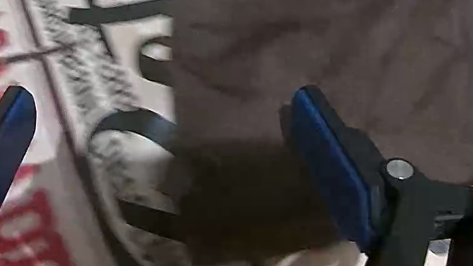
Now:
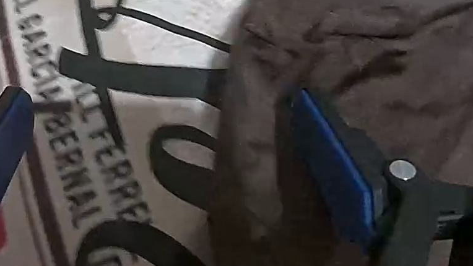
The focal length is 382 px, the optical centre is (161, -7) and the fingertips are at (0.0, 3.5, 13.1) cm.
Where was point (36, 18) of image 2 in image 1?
out of view
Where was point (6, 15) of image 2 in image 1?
out of view
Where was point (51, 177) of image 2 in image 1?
[65, 94]
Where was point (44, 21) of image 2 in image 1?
out of view
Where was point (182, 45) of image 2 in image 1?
out of view
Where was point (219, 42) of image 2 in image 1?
out of view
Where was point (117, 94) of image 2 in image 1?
[109, 25]
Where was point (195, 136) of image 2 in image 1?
[167, 41]
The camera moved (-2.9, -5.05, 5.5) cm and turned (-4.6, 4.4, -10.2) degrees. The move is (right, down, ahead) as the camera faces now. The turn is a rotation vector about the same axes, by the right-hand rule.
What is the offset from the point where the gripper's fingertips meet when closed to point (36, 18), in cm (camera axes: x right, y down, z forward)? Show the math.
In image 1: out of view, so can't triangulate
Estimated depth ≈ 19.5 cm
Right of the camera ≈ -6.6 cm
Down from the camera ≈ 1.4 cm
From the fingertips = (right, down, depth) - fingertips = (-6.6, 1.4, 19.5) - (0.0, 3.5, 13.1) = (-6.6, -2.1, 6.4) cm
Between the fingers? no
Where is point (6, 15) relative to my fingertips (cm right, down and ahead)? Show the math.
In image 1: out of view, so can't triangulate
Estimated depth ≈ 19.8 cm
Right of the camera ≈ -8.5 cm
Down from the camera ≈ 1.2 cm
From the fingertips = (right, down, depth) - fingertips = (-8.5, 1.2, 19.8) - (0.0, 3.5, 13.1) = (-8.5, -2.3, 6.7) cm
Between the fingers? no
